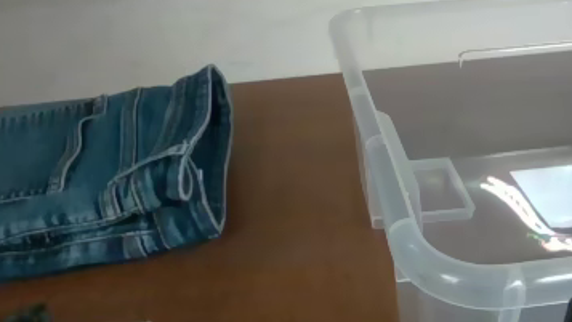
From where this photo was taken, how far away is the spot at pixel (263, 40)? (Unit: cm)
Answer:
62.8 cm.
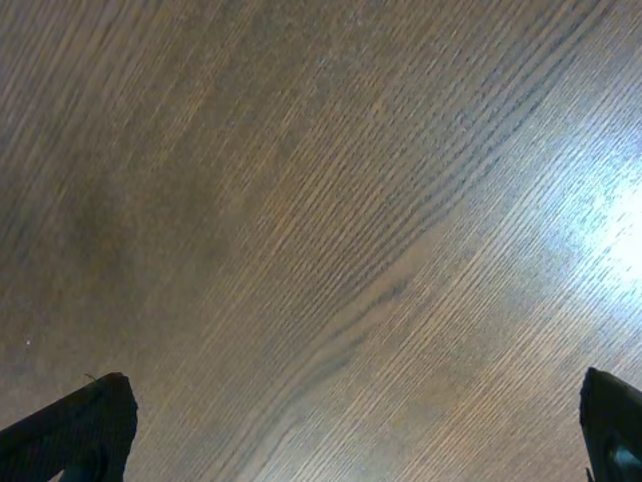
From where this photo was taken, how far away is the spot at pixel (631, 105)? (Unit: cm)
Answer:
20.2 cm.
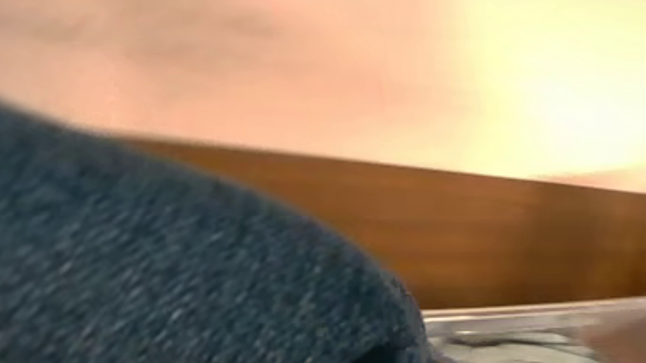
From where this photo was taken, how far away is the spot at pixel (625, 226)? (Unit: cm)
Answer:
77.8 cm.
